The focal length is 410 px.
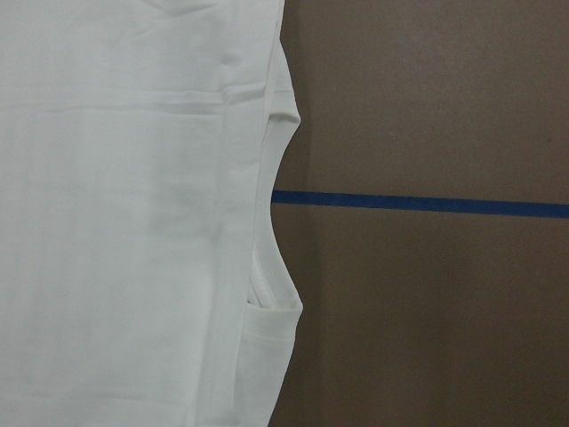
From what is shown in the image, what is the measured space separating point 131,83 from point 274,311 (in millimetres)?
224

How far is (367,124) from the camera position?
0.317m

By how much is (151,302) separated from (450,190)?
0.775 ft

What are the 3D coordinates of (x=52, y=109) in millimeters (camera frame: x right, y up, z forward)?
(-200, 87, 351)

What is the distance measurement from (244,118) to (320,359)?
0.191 m

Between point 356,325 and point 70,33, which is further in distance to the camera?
point 70,33

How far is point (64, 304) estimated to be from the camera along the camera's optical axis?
1.047 feet

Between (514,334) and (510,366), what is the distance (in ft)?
0.070

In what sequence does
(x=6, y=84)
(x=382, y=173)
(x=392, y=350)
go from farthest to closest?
(x=6, y=84) > (x=382, y=173) > (x=392, y=350)

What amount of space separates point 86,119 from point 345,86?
0.709ft

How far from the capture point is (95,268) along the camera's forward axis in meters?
0.321

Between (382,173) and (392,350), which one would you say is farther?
(382,173)

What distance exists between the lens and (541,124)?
300 mm

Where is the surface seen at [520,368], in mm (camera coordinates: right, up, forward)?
(157, -105, 274)

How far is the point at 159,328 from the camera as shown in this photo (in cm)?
30.5

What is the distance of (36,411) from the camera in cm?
30.5

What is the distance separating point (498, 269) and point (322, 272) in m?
0.123

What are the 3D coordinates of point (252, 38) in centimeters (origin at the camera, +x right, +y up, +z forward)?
(-2.8, 14.5, 34.2)

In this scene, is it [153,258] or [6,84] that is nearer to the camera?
[153,258]

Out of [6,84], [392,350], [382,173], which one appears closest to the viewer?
[392,350]

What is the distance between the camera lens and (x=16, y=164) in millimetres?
344

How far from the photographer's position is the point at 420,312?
0.946 ft

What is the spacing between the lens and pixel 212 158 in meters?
0.322
